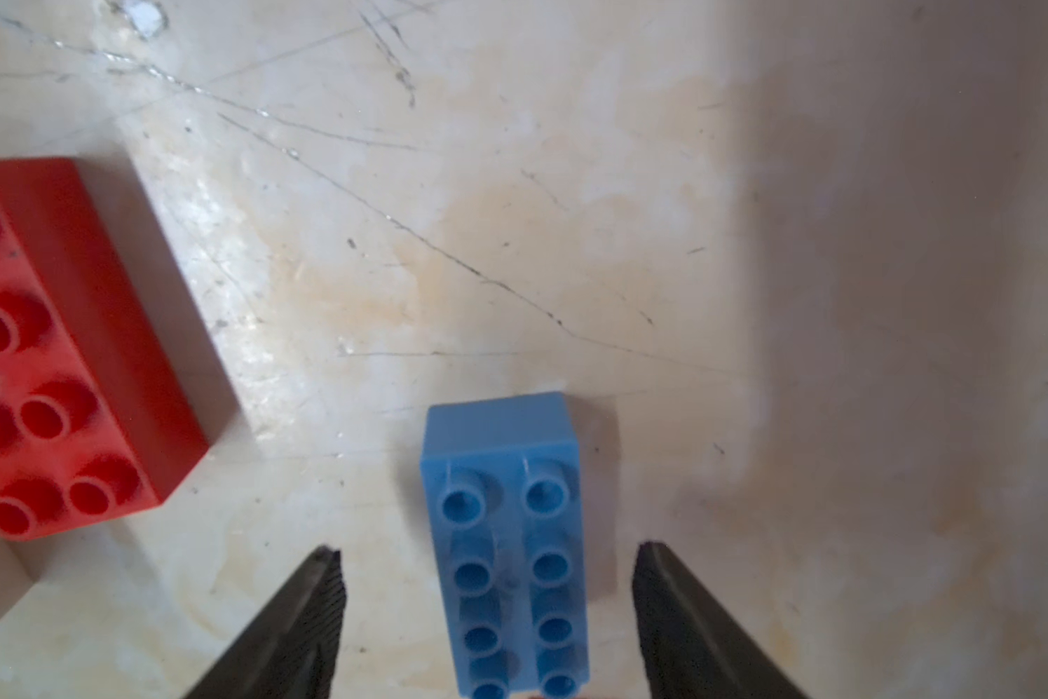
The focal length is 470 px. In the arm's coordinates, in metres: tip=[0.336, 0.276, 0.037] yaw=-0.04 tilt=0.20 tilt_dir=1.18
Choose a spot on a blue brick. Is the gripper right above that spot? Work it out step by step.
Blue brick: at (500, 545)
Spot straight below the gripper: (485, 574)
Error right in the picture ~ 0.004 m
Error up in the picture ~ 0.004 m
Picture right, in the arm's axes = (cos(yaw), sin(yaw)) = (cos(-0.04), sin(-0.04)) = (0.999, -0.040)
Picture up, in the arm's axes = (-sin(yaw), cos(yaw)) = (0.040, 0.999)
Move = error right * picture right + error up * picture up = 0.004 * (0.999, -0.040) + 0.004 * (0.040, 0.999) = (0.004, 0.004) m
New position = tip + move = (0.336, 0.276) + (0.004, 0.004) = (0.340, 0.280) m
Distance to move = sqrt(0.004**2 + 0.004**2) = 0.006 m
Lined up (within 0.02 m)? 0.006 < 0.02, so yes
